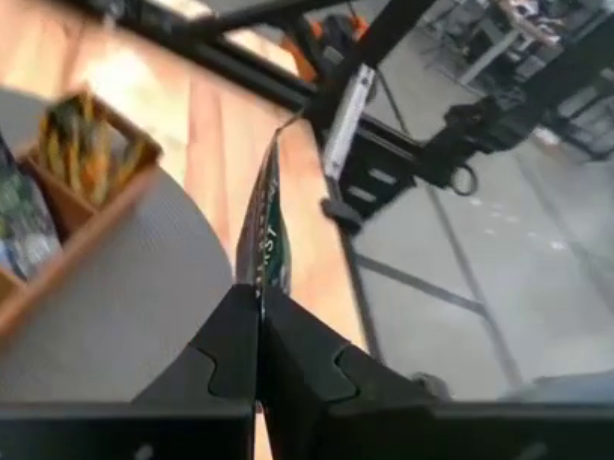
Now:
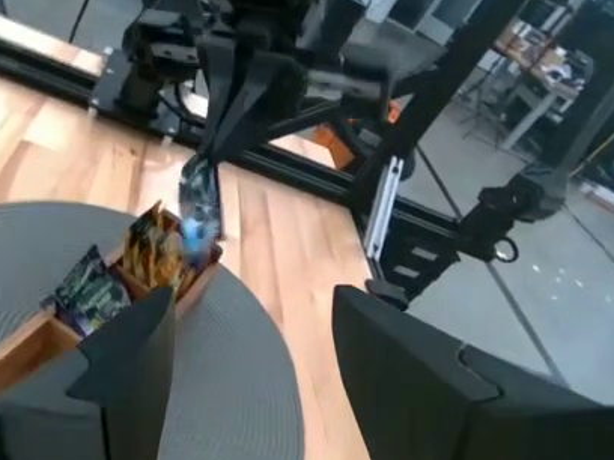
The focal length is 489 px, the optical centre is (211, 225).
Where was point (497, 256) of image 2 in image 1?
[452, 184]
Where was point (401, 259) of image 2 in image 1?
[358, 180]
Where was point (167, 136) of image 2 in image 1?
[109, 15]
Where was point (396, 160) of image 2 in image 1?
[367, 69]
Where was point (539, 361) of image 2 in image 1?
[466, 290]
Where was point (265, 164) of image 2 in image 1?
[224, 63]
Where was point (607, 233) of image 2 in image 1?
[542, 174]
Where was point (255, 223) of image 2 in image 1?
[205, 126]
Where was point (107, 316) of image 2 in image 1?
[12, 220]
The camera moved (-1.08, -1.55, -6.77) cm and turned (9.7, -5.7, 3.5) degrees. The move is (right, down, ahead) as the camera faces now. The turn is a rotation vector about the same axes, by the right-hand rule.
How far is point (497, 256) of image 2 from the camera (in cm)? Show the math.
Same point in image 1: (452, 184)
Lens distortion: small
Without the rotation = (452, 184) rotated by (-9.7, 5.7, -3.5) degrees = (515, 250)
Parallax in x = 515 - 497 = 18 px
Pixels from centre = 515 - 211 = 304 px
Depth = (focal length · move right - pixels from centre · move ahead) / parallax = (489 · (-1.08) - 304 · (-6.77)) / 18 = (-528.12 - (-2058.08)) / 18 = 1529.96 / 18 = 85.0 cm
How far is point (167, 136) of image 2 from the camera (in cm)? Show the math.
Same point in image 1: (109, 15)
Lens distortion: small
Without the rotation = (109, 15) rotated by (-9.7, 5.7, -3.5) degrees = (154, 114)
Parallax in y = 114 - 136 = -22 px
Pixels from centre = 114 - 225 = -111 px
Depth = (focal length · move down - pixels from centre · move ahead) / parallax = (489 · (-1.55) - (-111) · (-6.77)) / (-22) = (-757.95 - 751.47) / (-22) = -1509.42 / (-22) = 68.6 cm
